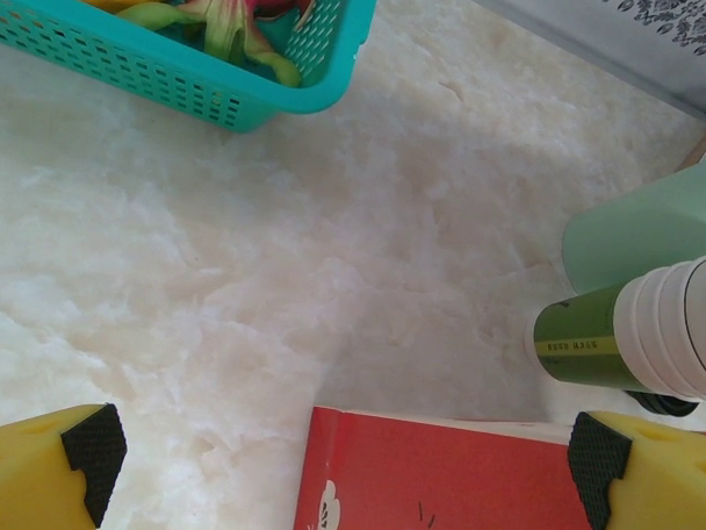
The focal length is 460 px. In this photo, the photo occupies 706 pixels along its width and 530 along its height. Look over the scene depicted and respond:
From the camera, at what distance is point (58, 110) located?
0.28 metres

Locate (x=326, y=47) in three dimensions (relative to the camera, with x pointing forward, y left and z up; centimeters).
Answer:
(26.0, 1.5, 12.4)

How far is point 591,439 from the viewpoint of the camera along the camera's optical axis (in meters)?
0.09

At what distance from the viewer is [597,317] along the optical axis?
0.31 m

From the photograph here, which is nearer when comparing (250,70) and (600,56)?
(250,70)

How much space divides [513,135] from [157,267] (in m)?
0.34

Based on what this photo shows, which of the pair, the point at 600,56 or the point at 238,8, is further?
the point at 600,56

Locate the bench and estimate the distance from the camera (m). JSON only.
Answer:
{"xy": [211, 284], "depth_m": 0.297}

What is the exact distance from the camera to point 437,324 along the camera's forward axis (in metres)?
0.35

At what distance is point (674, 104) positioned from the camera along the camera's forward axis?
578 mm

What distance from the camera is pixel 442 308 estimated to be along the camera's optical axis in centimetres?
36.1

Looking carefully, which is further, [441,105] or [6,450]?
[441,105]

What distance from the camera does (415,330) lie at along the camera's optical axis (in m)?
0.35

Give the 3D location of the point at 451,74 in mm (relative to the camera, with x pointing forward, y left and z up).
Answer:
(422, -91, 175)

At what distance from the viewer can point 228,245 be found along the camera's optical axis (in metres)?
0.31

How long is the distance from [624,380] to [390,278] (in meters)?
0.17

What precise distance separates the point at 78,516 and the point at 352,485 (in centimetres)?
16.8

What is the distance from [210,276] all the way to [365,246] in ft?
0.38
